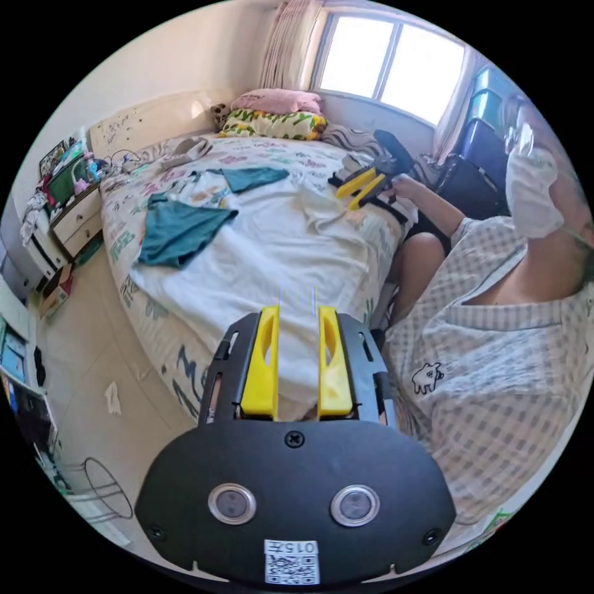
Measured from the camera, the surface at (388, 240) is 42cm away.
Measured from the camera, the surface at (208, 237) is 29cm away.
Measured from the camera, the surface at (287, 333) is 22cm away.
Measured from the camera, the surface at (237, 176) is 45cm away.
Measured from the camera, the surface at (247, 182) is 43cm away.
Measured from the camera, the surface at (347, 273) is 30cm away.
